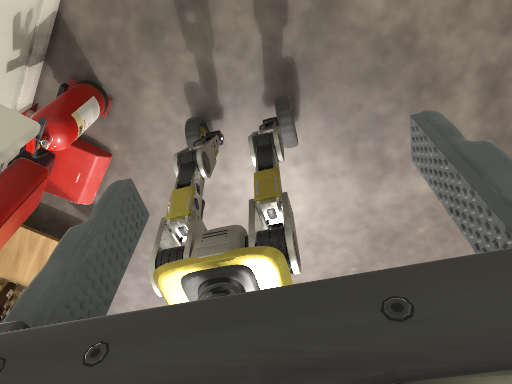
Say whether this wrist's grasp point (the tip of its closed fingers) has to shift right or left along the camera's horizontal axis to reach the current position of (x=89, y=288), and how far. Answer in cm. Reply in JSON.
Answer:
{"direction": "left", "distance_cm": 5.5}

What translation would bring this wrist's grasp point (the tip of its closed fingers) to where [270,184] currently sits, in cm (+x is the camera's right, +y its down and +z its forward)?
(3.2, -1.0, 81.1)

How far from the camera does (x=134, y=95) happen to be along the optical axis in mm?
1557

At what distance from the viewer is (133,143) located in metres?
1.68

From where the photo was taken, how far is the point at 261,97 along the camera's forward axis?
155.0 centimetres

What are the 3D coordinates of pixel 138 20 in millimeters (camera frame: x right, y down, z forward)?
(-437, -638, 1403)

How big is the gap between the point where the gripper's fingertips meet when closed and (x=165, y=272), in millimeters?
689

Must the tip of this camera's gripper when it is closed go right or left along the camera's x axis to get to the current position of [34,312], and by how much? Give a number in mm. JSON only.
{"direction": "left", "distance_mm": 62}

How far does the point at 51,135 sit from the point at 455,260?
1382 millimetres

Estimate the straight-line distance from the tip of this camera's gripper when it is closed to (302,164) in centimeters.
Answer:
157.8

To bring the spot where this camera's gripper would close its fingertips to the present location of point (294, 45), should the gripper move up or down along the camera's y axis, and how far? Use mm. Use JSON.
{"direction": "up", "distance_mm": 549}

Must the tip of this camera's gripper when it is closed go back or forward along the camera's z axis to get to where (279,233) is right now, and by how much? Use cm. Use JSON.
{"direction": "forward", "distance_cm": 68.4}

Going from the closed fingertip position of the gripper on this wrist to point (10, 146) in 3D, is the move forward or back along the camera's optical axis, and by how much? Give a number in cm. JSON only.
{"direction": "forward", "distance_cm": 7.1}

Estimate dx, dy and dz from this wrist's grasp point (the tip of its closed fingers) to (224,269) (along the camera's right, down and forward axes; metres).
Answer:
(-0.069, 0.168, 0.618)

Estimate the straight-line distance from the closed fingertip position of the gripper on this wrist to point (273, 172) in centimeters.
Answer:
84.7

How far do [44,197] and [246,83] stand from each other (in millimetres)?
1145

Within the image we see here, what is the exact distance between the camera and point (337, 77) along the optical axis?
149.9 cm

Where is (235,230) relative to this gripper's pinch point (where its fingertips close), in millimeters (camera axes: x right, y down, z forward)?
(-51, 96, 696)

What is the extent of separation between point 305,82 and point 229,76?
0.30 metres

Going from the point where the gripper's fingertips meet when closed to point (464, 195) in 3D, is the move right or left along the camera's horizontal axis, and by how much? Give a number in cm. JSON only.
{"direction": "right", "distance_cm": 5.1}
